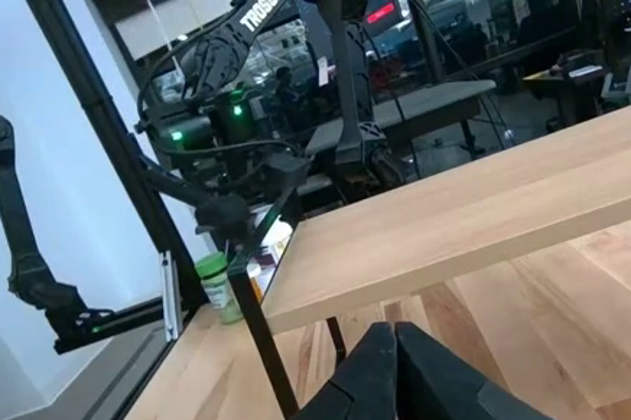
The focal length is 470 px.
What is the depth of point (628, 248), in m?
0.469
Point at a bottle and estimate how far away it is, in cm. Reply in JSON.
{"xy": [211, 264], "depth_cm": 66.0}
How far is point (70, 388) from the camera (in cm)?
298.0
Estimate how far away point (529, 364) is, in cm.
37.0
